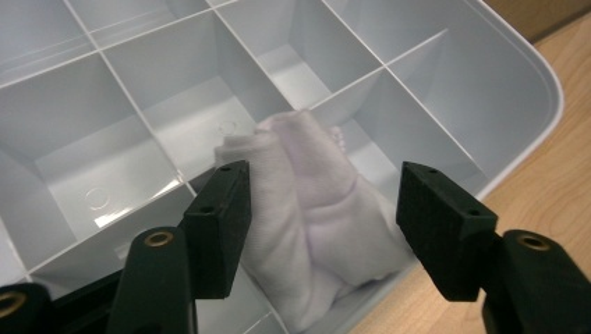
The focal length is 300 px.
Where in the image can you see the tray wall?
(516, 61)

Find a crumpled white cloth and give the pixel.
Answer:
(307, 202)

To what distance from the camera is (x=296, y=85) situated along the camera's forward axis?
0.28 m

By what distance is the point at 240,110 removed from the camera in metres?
0.25

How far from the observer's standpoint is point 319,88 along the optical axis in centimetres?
27.8
